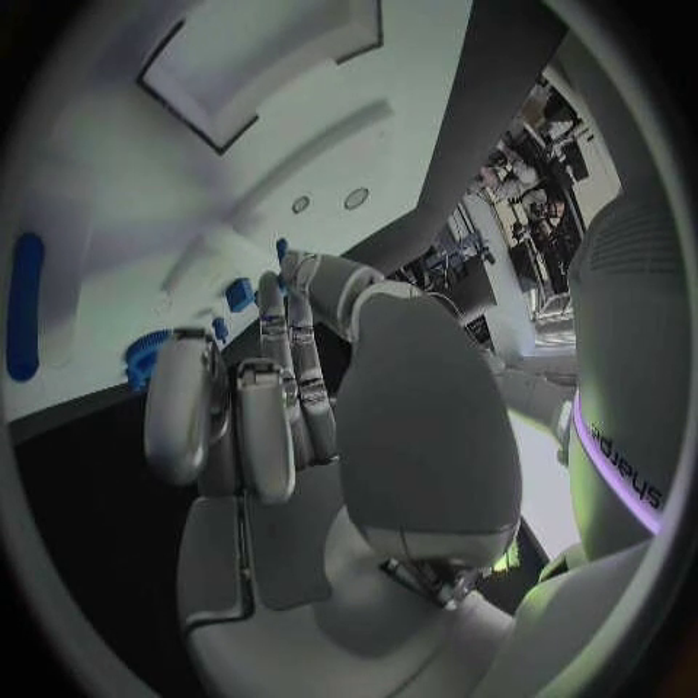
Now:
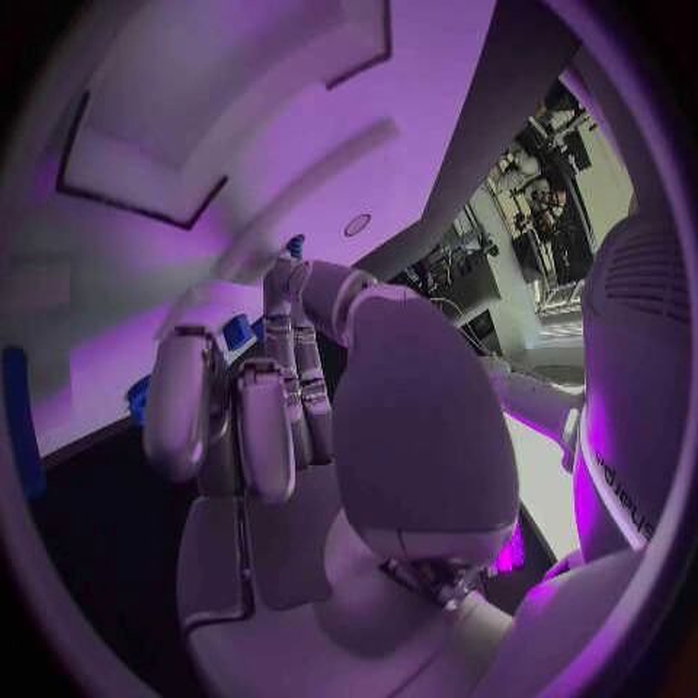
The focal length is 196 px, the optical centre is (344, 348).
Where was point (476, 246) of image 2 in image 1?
[473, 252]
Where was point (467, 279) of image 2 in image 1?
[464, 285]
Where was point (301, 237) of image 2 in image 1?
[306, 200]
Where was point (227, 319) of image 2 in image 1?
[231, 280]
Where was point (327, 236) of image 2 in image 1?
[329, 205]
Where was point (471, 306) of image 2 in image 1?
[467, 311]
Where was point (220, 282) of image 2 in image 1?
[229, 236]
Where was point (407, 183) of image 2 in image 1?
[402, 166]
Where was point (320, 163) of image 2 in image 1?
[326, 133]
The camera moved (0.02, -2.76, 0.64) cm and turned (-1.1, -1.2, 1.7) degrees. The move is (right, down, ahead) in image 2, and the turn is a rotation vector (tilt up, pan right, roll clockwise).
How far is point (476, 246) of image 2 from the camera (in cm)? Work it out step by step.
In image 1: (473, 252)
Lens distortion: too large to triangulate
Depth ≈ 122.0 cm
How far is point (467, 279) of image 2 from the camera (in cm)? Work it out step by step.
In image 1: (464, 285)
Lens distortion: too large to triangulate
Depth ≈ 129.2 cm
